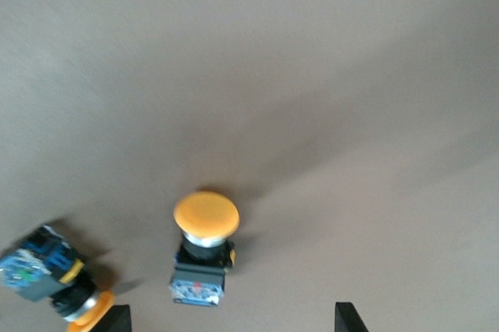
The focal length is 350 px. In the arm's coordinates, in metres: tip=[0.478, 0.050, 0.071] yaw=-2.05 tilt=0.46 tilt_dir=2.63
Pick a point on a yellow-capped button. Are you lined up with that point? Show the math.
Yellow-capped button: pixel (205, 214)
Where the gripper would land: (242, 210)
Error right in the image ~ -0.021 m
Error up in the image ~ 0.013 m
Image right, in the arm's axes = (cos(yaw), sin(yaw)) = (cos(-2.05), sin(-2.05)) = (-0.461, -0.887)
Image up, in the arm's axes = (-sin(yaw), cos(yaw)) = (0.887, -0.461)
Move = error right * image right + error up * image up = -0.021 * (-0.461, -0.887) + 0.013 * (0.887, -0.461) = (0.021, 0.013) m
New position = tip + move = (0.478, 0.050) + (0.021, 0.013) = (0.499, 0.063) m
Distance to move = sqrt(0.021**2 + 0.013**2) = 0.025 m
Lined up (within 0.02 m)? 0.025 >= 0.02, so no
